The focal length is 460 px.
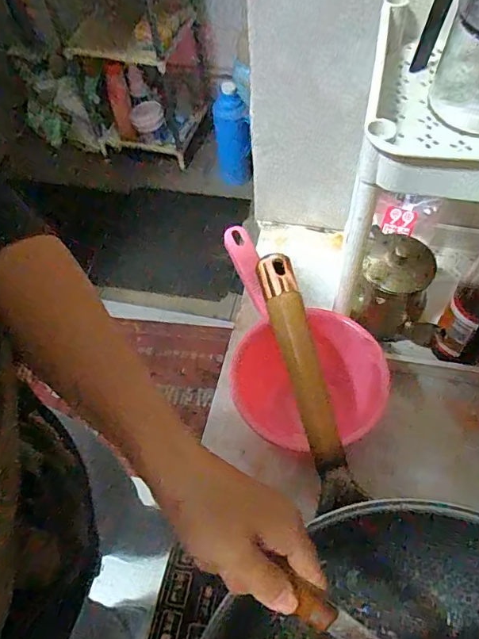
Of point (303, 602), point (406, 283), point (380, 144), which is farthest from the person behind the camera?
point (406, 283)

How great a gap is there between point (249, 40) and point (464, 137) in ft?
0.875

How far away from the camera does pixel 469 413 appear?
50.3 centimetres

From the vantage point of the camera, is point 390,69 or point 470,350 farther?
point 470,350

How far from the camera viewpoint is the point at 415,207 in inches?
23.19

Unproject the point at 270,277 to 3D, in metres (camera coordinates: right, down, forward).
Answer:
(0.028, -0.035, 0.401)

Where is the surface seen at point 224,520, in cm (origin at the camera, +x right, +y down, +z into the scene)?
(-0.8, 10.6, 23.6)

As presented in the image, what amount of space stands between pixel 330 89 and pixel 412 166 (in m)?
0.255

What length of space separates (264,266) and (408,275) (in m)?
0.176

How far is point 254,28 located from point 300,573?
0.511 m

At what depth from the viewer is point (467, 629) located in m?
0.343

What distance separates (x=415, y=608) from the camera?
357 millimetres

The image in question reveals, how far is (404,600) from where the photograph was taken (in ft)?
1.184

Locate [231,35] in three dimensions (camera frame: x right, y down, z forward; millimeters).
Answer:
(-7, -303, 516)

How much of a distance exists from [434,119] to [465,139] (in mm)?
31

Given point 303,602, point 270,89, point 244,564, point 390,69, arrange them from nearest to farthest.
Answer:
point 244,564 < point 303,602 < point 390,69 < point 270,89

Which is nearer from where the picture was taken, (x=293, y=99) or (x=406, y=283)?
(x=406, y=283)

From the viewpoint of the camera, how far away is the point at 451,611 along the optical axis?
34.9 centimetres

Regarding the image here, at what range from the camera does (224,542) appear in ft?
0.766

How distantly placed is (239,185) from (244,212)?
0.044m

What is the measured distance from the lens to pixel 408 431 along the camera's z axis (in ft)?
1.701

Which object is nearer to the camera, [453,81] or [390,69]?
[453,81]

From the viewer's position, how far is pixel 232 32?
0.512m
